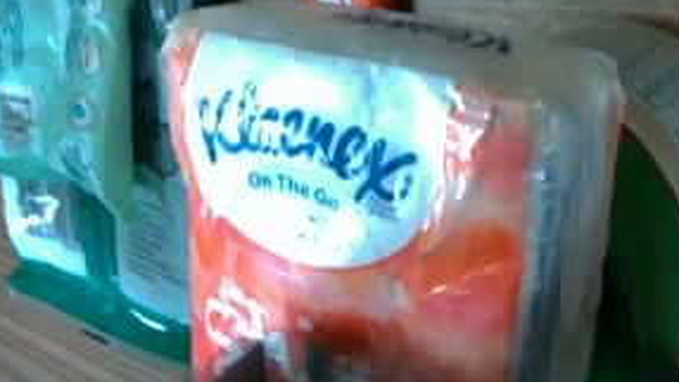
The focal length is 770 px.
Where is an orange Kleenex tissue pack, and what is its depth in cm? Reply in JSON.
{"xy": [400, 138], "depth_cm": 8.1}
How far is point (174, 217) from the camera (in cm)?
26.6
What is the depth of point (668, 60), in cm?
15.2
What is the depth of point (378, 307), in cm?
8.8
